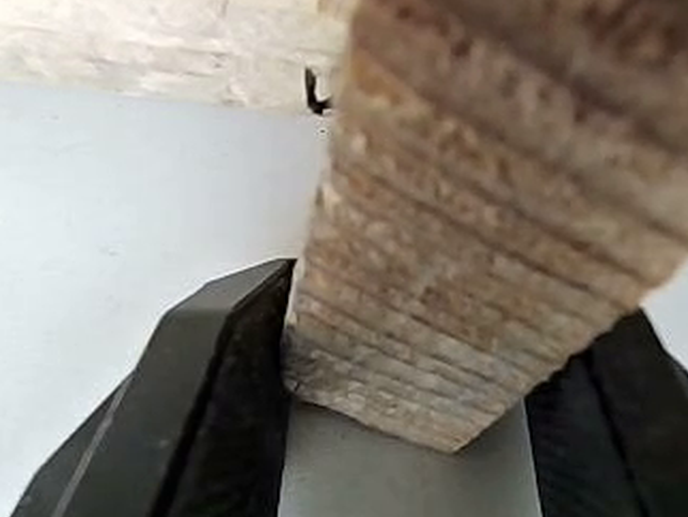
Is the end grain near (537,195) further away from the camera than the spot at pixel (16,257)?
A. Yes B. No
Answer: B.
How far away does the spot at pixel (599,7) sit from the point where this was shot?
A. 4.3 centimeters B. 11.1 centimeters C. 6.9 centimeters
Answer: A.
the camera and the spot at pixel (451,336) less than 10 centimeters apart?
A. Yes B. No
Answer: A.
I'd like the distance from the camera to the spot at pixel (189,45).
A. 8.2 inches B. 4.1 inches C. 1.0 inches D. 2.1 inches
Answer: B.
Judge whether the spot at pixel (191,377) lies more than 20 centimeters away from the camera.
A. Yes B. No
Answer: B.
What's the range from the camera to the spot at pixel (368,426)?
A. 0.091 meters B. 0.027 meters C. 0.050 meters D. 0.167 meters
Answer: A.
